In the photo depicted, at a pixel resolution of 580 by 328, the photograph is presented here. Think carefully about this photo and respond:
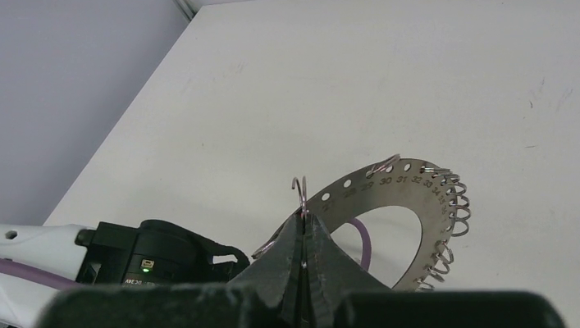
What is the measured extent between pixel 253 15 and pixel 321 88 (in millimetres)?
353

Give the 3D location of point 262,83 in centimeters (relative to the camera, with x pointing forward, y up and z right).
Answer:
(70.7, 15.8, -5.2)

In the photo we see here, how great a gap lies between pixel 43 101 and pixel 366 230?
0.724 metres

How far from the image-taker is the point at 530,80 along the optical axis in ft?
1.571

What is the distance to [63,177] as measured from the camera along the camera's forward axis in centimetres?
81.7

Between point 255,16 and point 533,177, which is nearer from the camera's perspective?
point 533,177

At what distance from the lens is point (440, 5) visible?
0.631 metres

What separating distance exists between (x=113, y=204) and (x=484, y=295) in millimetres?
743

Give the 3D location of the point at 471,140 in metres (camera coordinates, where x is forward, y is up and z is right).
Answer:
(0.465, 0.032, 0.245)

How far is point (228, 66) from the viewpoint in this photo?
786 mm

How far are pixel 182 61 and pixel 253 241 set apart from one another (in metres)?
0.554

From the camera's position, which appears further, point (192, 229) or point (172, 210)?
point (172, 210)

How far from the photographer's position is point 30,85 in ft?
2.448

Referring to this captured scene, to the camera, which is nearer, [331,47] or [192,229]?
[192,229]

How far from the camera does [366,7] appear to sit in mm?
711

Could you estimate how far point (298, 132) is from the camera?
0.596 m

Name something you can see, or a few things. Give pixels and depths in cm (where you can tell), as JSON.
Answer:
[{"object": "pale tabletop", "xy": [533, 76], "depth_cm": 48.1}, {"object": "keyring", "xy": [385, 182]}]

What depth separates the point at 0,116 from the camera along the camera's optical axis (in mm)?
713
